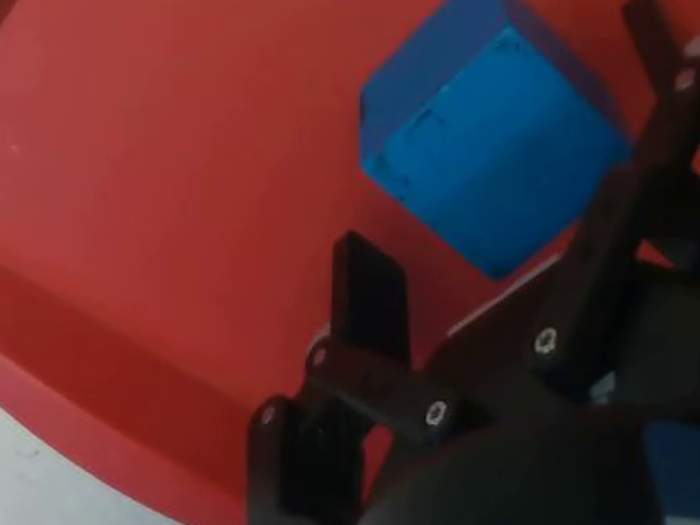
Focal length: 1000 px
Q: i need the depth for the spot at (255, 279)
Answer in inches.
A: The z-distance from the camera to the spot at (255, 279) is 12.7 in.
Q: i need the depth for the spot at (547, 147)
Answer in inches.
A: The z-distance from the camera to the spot at (547, 147) is 9.5 in.
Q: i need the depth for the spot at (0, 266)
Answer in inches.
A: The z-distance from the camera to the spot at (0, 266) is 12.6 in.
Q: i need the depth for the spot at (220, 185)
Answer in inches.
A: The z-distance from the camera to the spot at (220, 185) is 12.0 in.
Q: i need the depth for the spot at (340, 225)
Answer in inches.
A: The z-distance from the camera to the spot at (340, 225) is 12.2 in.
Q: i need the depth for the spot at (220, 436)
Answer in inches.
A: The z-distance from the camera to the spot at (220, 436) is 13.4 in.
